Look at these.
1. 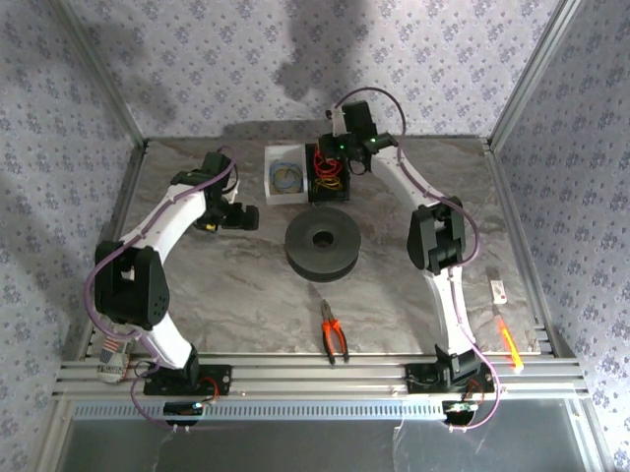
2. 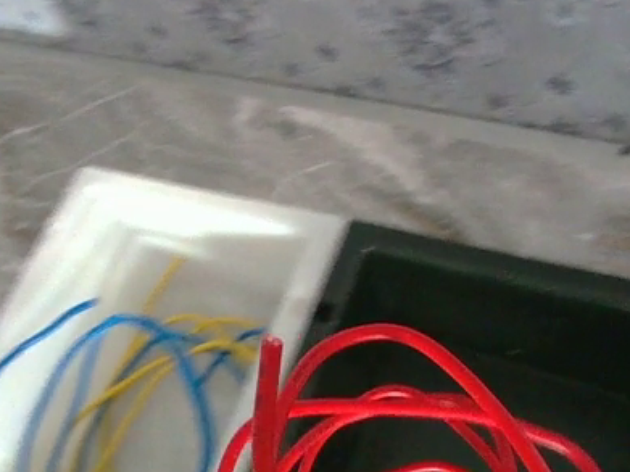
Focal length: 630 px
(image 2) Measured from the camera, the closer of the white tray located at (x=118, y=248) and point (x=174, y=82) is the white tray located at (x=118, y=248).
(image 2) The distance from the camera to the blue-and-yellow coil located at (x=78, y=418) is 10.5 in.
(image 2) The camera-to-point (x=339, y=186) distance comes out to 12.6 in.
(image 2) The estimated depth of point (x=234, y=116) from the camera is 14.2 in.
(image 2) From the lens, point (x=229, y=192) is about 13.2 in away.
